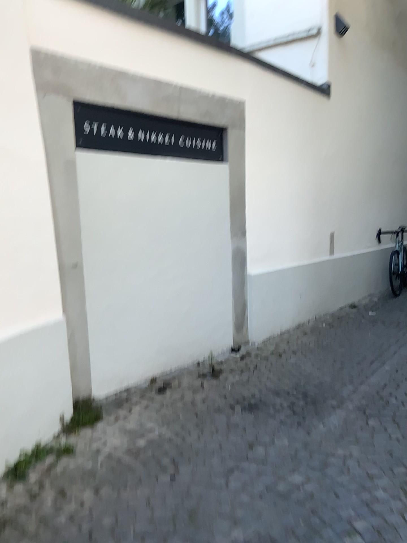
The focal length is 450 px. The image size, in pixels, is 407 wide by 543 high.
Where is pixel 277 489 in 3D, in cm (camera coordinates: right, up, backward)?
(33, -97, -196)

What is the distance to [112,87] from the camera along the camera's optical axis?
9.50ft

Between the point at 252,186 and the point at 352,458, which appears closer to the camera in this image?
the point at 352,458

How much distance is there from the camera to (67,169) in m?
2.69

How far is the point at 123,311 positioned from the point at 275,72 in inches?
109

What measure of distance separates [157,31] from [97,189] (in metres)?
1.21

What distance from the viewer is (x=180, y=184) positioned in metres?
3.41

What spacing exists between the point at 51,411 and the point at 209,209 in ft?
6.43

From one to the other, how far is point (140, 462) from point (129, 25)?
2.65m

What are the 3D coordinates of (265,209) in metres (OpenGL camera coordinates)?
(0.58, 0.52, -4.23)

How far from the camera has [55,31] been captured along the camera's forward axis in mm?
2555

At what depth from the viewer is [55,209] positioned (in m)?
2.56

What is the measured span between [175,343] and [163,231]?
87 centimetres

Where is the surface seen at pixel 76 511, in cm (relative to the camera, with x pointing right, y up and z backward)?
(-51, -100, -184)

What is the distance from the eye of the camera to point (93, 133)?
2822 millimetres

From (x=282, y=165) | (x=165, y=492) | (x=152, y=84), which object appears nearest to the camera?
(x=165, y=492)

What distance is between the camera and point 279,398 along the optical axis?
291 centimetres

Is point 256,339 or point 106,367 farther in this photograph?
point 256,339

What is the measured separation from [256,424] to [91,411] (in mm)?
964

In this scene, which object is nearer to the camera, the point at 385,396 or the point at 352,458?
the point at 352,458

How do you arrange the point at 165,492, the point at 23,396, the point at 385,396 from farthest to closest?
the point at 385,396 → the point at 23,396 → the point at 165,492

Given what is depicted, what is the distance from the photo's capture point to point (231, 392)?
2971 millimetres

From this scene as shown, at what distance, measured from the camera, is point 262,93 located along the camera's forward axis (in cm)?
413
